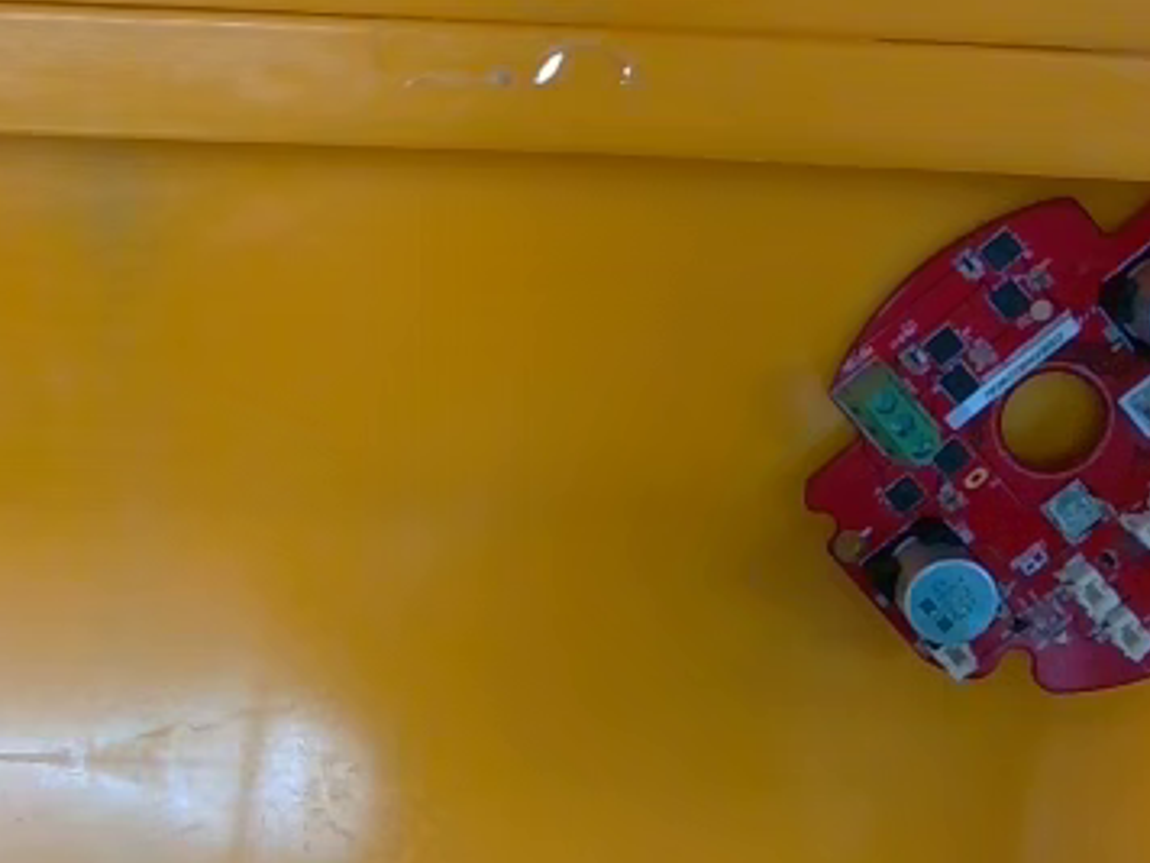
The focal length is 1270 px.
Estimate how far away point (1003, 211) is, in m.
0.223
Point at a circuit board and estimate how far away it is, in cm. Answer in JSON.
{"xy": [1057, 441], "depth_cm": 23.2}
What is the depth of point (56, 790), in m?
0.258
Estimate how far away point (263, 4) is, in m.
0.146
